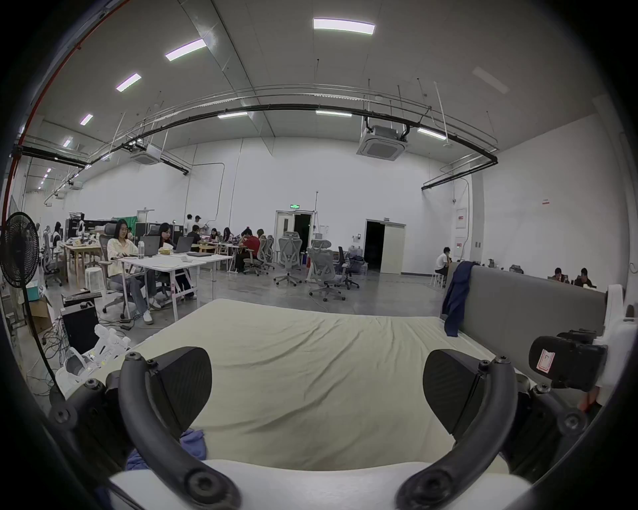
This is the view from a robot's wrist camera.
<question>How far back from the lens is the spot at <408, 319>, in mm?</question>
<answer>1388 millimeters.</answer>
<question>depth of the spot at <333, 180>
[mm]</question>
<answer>Looks like 7192 millimeters.</answer>
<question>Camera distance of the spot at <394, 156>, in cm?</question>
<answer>396.3 centimeters, roughly.</answer>
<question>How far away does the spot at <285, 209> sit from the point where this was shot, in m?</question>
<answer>Roughly 7.309 meters.</answer>
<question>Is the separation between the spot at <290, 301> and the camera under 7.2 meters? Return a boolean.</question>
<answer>True</answer>
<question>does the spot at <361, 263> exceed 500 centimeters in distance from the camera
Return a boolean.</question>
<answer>True</answer>
